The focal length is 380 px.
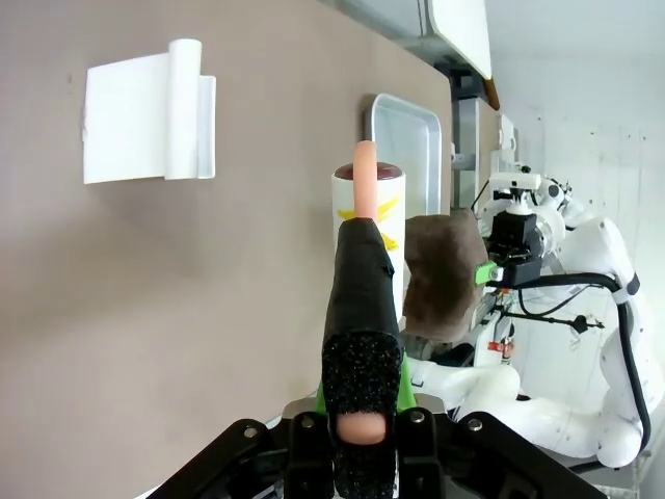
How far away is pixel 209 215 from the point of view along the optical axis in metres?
0.39

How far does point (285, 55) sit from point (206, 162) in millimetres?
228

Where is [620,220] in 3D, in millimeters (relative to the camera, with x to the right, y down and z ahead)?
(2550, -302, 2652)

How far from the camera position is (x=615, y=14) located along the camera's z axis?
6.061 feet

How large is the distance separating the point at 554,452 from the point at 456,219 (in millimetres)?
637

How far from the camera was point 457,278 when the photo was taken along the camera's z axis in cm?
42.9

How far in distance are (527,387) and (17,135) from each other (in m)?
4.13

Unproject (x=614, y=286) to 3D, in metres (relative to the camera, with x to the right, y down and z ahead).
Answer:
(0.478, 0.053, 0.515)

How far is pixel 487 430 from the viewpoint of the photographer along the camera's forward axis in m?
0.10

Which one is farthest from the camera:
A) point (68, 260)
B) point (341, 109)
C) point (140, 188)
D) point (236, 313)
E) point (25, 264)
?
point (341, 109)

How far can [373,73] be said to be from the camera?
1.983 ft

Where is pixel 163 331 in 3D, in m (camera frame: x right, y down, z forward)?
(-0.172, 0.077, 0.353)

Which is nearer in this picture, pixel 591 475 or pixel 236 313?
pixel 236 313

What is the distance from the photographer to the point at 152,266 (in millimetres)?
336

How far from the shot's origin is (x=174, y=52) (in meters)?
0.23

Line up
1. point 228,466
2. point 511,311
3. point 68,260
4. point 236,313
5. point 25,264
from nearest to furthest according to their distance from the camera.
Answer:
point 228,466, point 25,264, point 68,260, point 236,313, point 511,311

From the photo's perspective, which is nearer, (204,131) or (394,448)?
(394,448)

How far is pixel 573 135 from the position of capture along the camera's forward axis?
9.222 ft

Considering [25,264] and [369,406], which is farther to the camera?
[25,264]

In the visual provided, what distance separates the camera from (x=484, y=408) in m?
0.73

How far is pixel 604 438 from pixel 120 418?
2.834 feet

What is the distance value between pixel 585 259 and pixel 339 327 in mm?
597

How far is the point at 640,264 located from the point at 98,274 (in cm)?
372.4
